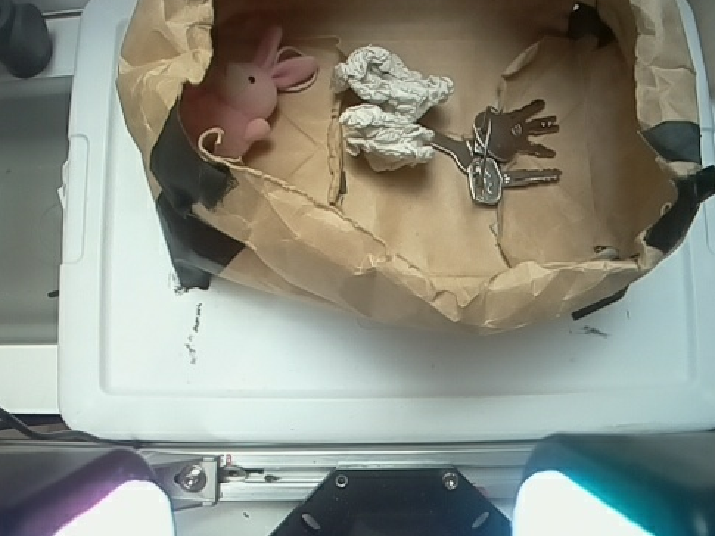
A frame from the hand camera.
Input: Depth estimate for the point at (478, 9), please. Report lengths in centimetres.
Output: 31.6 cm
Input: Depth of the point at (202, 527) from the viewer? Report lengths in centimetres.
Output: 26.8 cm
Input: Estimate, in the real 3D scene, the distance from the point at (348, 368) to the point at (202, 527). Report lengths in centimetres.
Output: 12.9 cm
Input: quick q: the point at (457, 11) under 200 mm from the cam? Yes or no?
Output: no
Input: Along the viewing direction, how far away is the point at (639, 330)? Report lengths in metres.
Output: 0.295 m
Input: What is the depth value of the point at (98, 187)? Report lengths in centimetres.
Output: 29.6 cm
